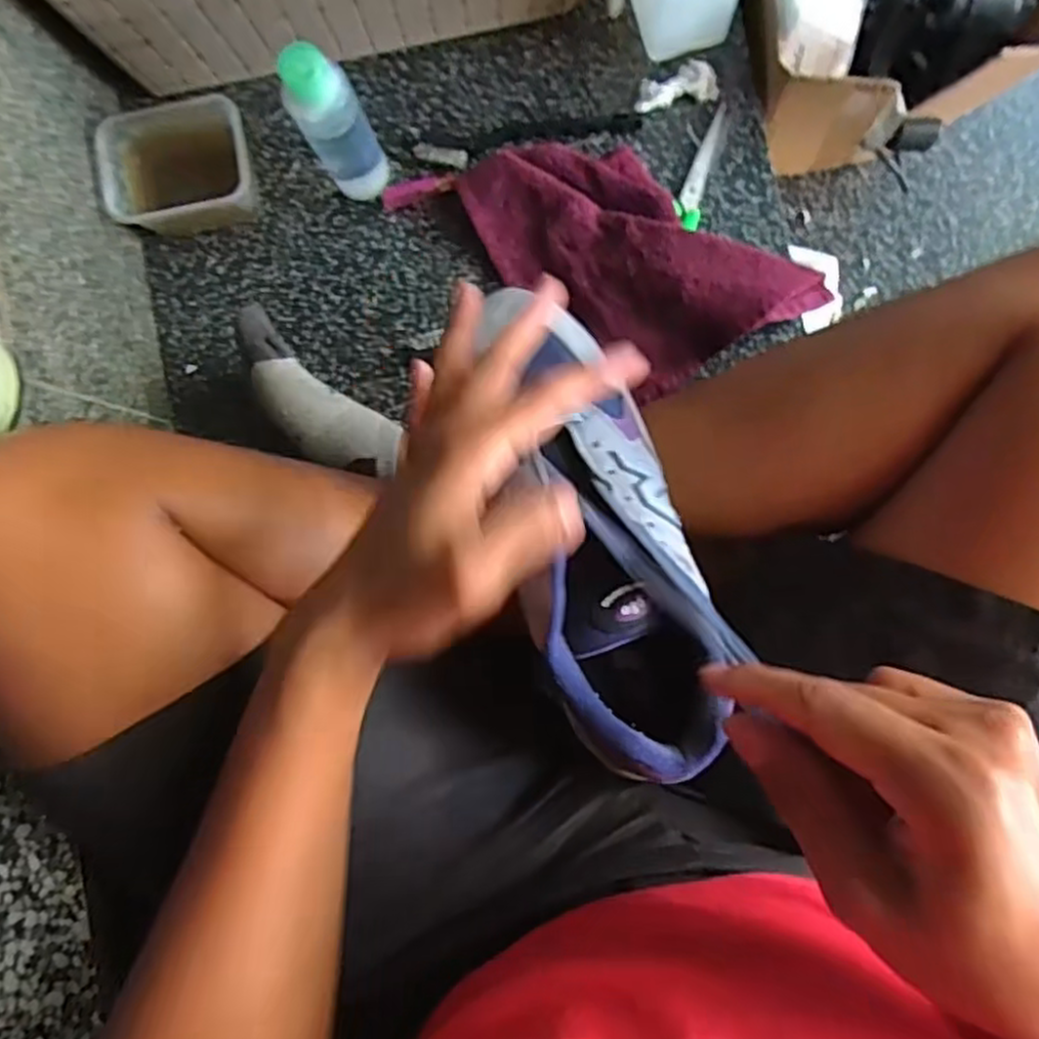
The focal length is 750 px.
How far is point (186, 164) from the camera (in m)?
0.541
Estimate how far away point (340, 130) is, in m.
0.509
